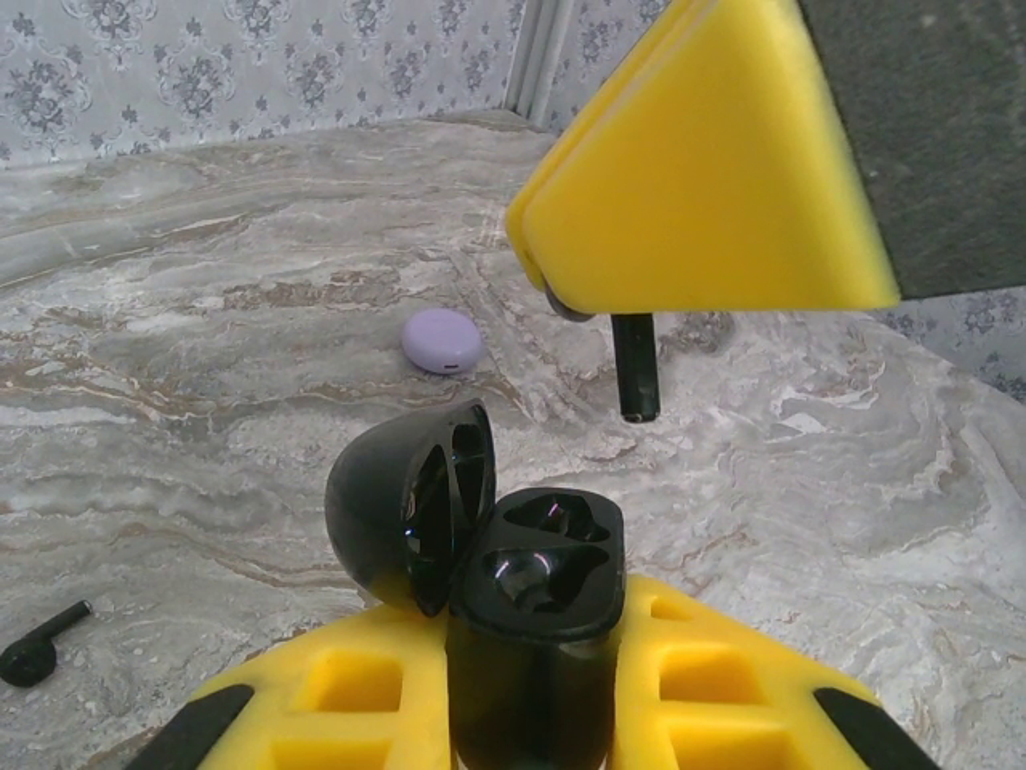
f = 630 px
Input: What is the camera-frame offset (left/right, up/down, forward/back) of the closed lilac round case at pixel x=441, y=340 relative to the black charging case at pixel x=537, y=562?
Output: 0.050 m left / 0.049 m up / 0.304 m forward
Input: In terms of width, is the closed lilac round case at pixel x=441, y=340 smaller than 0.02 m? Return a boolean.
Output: false
